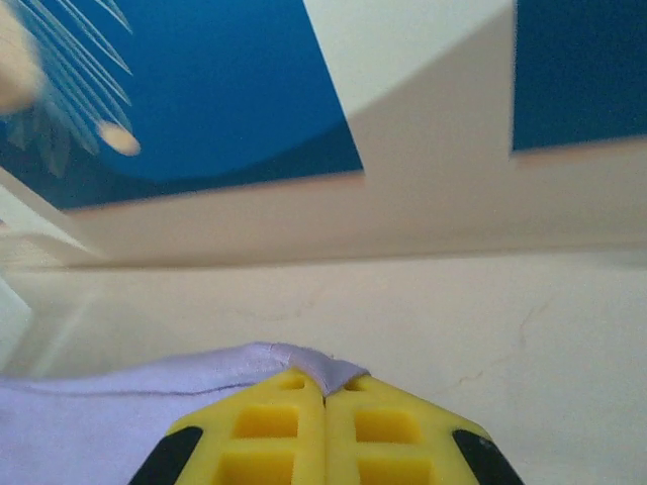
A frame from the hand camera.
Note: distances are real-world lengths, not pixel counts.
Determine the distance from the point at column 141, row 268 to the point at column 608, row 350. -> 57.8 cm
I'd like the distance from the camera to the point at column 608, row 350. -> 33.0 cm
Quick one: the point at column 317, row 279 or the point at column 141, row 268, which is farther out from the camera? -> The point at column 141, row 268
